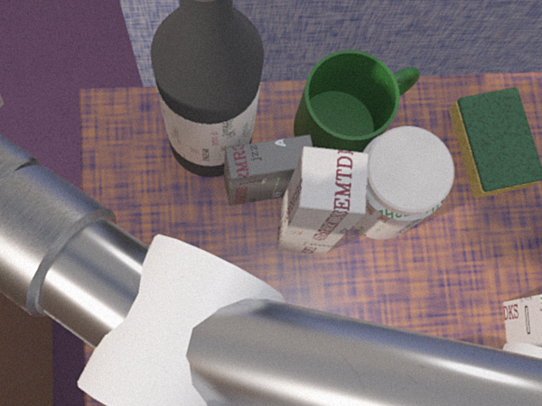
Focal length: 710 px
Could you estimate how far the jar at 404,180 is from the camera?
Roughly 54 centimetres
The spot at 313,312 is how far from the camera?
Roughly 32 centimetres
Nearer to camera: the box at 261,169, or the mug at 350,100?
The box
Camera distance of the sponge at 496,143?
Roughly 64 centimetres
please estimate depth for the spot at 44,350
Roughly 137 centimetres
Quick check: how far is the jar at 404,180 from the mug at 350,100?
Roughly 15 centimetres
Give the depth of the spot at 507,324 relative to the camera.
Roughly 63 centimetres
If I'm looking through this camera, how far away is the spot at 395,200?
Roughly 54 centimetres
